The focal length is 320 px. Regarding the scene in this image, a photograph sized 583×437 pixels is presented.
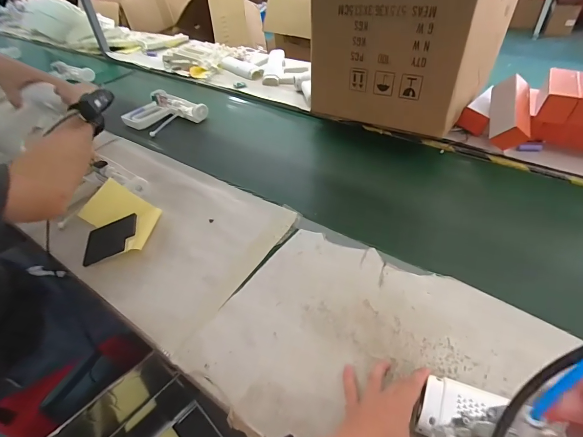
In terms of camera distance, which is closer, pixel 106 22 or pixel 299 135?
pixel 299 135

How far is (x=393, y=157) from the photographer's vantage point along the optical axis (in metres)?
0.88

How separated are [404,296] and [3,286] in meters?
0.85

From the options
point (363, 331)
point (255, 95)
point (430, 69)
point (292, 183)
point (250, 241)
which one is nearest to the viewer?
point (363, 331)

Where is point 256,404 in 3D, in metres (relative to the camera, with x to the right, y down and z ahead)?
(-0.046, 0.240, 0.416)

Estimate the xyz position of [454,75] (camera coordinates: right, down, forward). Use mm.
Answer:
(346, -306, 687)

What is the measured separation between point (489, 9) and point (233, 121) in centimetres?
73.2

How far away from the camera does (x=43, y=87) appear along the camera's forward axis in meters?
0.79

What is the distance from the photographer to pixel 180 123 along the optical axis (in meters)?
1.06

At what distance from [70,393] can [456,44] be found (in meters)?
1.60

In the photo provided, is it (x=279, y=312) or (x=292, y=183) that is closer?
(x=279, y=312)

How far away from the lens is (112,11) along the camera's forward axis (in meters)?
2.17

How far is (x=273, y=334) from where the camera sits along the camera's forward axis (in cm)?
48.3

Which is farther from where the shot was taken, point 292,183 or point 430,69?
point 292,183

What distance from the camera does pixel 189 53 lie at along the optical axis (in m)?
1.45

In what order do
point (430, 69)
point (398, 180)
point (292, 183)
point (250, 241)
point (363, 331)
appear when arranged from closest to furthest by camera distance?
1. point (363, 331)
2. point (250, 241)
3. point (430, 69)
4. point (398, 180)
5. point (292, 183)

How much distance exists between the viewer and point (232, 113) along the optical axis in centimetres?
106.9

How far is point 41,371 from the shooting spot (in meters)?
0.67

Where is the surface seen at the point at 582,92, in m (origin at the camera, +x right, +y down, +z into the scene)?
(0.653, -0.283, 0.722)

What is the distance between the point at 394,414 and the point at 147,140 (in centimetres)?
100.6

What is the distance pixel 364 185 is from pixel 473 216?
28.6 cm

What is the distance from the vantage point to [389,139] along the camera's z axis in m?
0.90

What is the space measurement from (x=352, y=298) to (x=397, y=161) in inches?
19.46
